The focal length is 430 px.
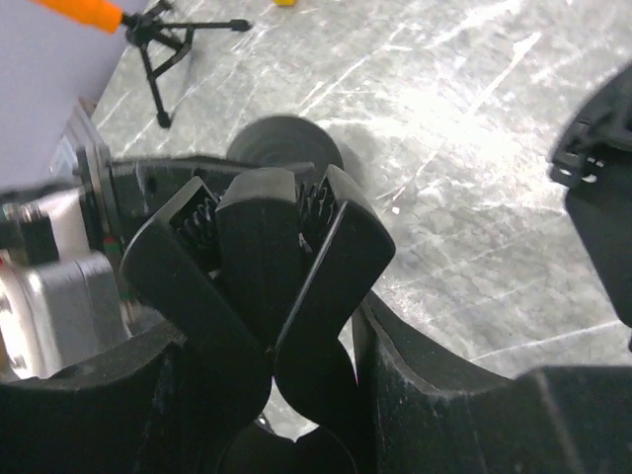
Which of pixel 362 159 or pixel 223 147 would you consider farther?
pixel 223 147

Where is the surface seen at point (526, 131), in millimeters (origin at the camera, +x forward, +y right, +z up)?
(331, 162, 81)

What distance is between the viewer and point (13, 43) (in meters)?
0.601

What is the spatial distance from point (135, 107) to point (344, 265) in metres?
0.632

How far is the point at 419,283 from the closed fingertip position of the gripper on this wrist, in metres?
0.244

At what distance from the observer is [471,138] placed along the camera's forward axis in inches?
13.92

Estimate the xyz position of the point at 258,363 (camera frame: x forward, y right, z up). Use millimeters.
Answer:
(102, -14, -30)

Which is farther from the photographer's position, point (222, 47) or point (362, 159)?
point (222, 47)

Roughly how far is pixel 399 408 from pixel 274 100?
17.63 inches

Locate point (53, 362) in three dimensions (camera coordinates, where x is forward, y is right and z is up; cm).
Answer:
(17.7, -11.0, -5.3)

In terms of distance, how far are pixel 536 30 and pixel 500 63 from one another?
0.034 metres

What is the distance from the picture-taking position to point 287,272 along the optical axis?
0.100m

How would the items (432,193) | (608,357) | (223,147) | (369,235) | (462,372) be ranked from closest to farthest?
1. (462,372)
2. (369,235)
3. (608,357)
4. (432,193)
5. (223,147)

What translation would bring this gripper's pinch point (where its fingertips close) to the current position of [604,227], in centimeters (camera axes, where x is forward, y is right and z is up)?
(0.9, 11.4, 2.1)

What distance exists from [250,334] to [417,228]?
29.6cm

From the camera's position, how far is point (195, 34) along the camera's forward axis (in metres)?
0.561

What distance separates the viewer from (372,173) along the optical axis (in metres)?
0.403

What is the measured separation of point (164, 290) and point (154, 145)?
55.8 cm

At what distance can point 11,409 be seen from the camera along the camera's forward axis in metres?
0.043

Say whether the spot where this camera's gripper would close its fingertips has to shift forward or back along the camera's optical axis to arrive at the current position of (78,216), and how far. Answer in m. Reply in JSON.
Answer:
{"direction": "forward", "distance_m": 0.039}

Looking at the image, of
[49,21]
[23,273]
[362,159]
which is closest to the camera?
[23,273]

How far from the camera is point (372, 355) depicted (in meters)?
0.099

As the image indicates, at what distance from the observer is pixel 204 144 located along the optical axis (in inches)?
21.11

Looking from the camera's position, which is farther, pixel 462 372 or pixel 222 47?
pixel 222 47

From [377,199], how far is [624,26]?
0.718 feet

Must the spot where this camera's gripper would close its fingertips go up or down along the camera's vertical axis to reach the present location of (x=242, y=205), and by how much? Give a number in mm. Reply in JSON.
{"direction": "up", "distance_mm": 25}

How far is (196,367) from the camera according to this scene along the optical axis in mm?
97
